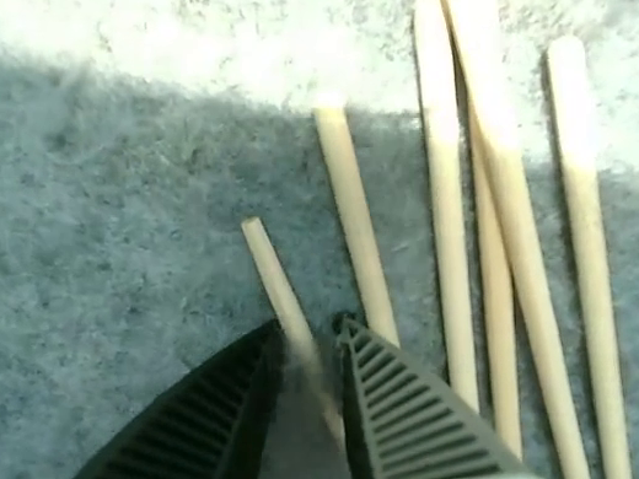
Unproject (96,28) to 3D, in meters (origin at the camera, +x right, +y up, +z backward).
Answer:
(-0.038, 0.036, -0.096)

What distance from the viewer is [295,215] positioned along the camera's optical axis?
107mm

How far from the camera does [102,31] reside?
96 mm

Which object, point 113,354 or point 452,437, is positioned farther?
point 113,354

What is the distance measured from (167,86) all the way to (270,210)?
1.13 inches

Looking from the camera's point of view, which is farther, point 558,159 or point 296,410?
point 296,410

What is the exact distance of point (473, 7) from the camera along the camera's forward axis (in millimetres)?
94

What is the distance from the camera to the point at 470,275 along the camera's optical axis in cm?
11.2

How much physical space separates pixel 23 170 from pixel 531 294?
100 millimetres

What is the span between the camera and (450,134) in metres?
0.101

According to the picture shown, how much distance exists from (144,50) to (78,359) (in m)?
0.066

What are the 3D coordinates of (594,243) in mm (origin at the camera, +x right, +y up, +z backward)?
(52, -1, -107)

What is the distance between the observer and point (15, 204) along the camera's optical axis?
0.350 feet

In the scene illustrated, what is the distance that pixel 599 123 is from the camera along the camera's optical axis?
0.100 metres

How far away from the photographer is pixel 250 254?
11.0cm

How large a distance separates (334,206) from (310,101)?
20 millimetres

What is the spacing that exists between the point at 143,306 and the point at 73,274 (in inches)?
0.60

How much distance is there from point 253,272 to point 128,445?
0.039 metres

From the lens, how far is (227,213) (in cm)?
10.7

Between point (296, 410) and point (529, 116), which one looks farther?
point (296, 410)

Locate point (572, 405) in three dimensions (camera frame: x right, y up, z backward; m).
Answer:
(0.055, -0.036, -0.121)
